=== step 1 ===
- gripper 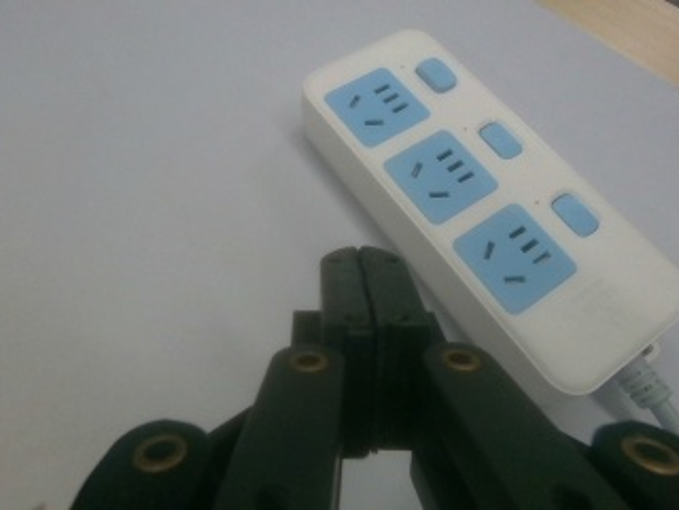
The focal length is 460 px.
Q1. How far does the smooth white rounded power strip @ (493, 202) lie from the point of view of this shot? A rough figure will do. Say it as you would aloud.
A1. eighteen centimetres

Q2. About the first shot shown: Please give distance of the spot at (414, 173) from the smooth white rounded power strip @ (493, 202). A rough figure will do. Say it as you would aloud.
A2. three centimetres

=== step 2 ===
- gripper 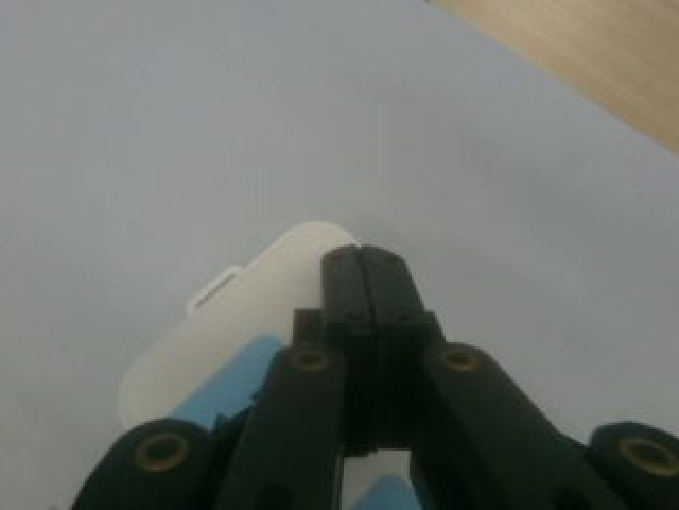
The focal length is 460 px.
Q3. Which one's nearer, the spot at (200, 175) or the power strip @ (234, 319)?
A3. the power strip @ (234, 319)

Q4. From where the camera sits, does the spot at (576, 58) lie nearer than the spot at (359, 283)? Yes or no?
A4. no

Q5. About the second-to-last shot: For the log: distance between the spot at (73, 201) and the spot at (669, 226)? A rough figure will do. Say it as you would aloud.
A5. twenty-seven centimetres

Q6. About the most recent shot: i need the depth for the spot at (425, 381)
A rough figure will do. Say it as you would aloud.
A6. seven centimetres

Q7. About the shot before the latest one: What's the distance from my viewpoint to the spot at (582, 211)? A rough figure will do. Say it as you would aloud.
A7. eighteen centimetres

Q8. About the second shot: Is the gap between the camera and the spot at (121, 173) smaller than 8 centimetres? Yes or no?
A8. no

